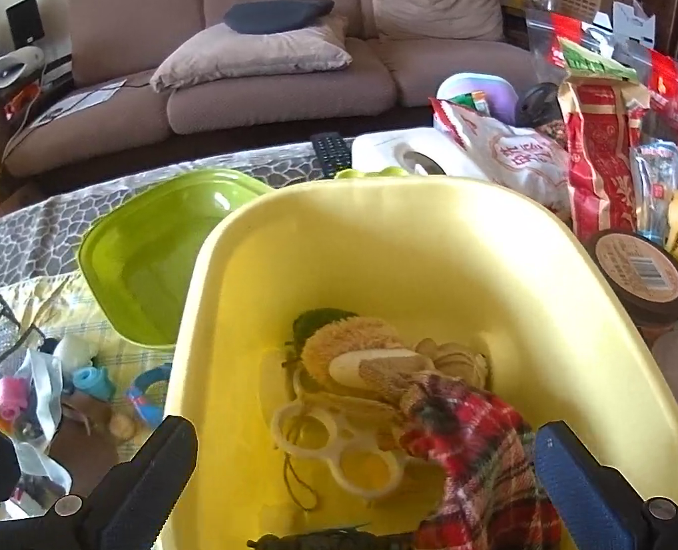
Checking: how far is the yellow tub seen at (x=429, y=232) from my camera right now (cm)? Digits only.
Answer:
26.9
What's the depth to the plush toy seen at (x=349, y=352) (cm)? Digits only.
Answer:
24.1
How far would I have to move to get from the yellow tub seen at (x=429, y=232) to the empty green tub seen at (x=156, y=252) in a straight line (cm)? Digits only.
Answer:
33.6
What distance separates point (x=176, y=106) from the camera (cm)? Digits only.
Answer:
97.6
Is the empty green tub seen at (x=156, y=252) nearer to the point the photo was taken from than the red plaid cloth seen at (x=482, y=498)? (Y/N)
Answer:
N.
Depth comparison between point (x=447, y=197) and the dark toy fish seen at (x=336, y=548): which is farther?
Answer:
point (x=447, y=197)
